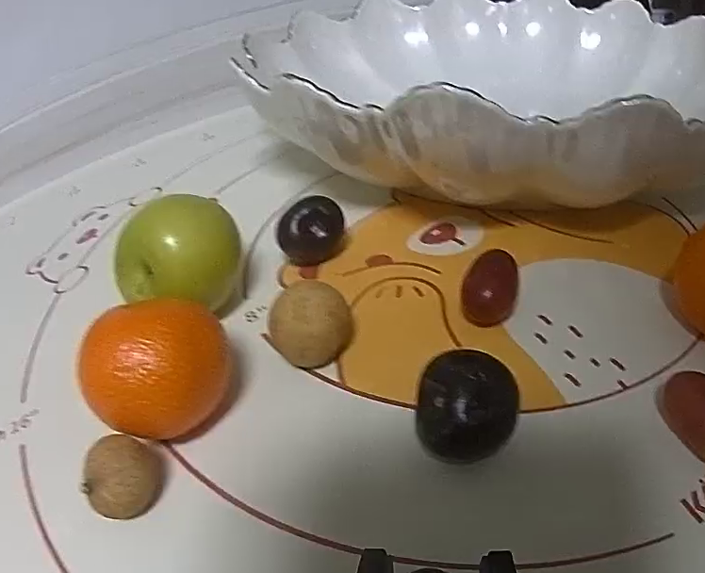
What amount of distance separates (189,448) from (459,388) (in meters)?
0.08

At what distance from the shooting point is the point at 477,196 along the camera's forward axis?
0.22 meters

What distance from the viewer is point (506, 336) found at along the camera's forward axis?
7.31 inches

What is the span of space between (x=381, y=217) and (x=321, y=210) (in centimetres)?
4.1

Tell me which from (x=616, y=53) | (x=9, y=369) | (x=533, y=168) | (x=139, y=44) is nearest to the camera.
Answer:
(x=533, y=168)

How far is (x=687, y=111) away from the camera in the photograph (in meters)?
0.29

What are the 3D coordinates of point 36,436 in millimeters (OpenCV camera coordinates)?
(-117, 47, 184)

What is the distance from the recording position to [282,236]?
227mm

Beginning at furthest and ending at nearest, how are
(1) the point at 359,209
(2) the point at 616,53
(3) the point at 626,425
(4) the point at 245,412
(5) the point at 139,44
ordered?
(5) the point at 139,44
(2) the point at 616,53
(1) the point at 359,209
(4) the point at 245,412
(3) the point at 626,425

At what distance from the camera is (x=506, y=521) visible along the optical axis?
131mm

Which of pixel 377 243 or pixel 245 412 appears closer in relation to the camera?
pixel 245 412

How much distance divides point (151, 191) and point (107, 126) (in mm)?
188

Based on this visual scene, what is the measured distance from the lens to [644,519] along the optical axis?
12.4 centimetres

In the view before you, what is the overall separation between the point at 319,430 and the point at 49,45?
44.5 centimetres

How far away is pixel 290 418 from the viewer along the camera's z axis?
0.17 metres

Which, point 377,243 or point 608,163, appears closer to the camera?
point 608,163

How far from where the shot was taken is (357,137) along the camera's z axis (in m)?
0.21

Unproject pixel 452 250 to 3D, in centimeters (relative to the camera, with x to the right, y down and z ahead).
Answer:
(4.0, -1.5, 23.1)

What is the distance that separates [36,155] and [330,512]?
450mm

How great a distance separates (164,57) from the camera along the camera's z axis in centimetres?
47.0

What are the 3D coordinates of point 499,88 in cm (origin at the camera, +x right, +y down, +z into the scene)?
(9.3, -13.8, 37.0)

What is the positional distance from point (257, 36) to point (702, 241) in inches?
10.15

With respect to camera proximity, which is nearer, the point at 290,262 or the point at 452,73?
the point at 290,262
